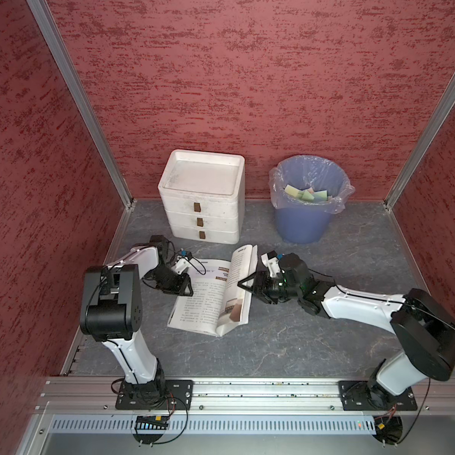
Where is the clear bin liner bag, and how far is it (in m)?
(297, 172), 1.006 m
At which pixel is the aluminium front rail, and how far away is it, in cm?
(210, 396), 76.8 cm
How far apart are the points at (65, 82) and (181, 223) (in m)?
0.56
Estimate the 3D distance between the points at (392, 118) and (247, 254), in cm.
70.3
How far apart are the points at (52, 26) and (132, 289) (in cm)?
76.6
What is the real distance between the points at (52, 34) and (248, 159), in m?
0.69
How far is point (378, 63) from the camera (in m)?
0.83
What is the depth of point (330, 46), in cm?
78.9
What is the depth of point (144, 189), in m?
1.23
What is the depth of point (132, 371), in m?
0.60
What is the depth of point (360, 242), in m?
1.10
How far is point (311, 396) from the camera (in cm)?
76.8
